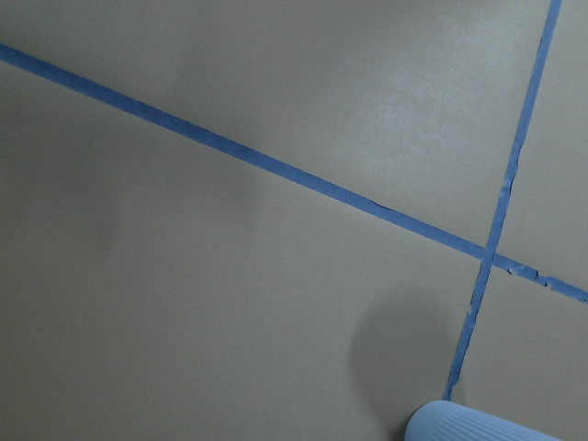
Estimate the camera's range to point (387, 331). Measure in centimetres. 31 cm
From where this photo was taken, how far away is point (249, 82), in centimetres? 30 cm
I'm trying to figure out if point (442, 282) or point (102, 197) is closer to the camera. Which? point (102, 197)
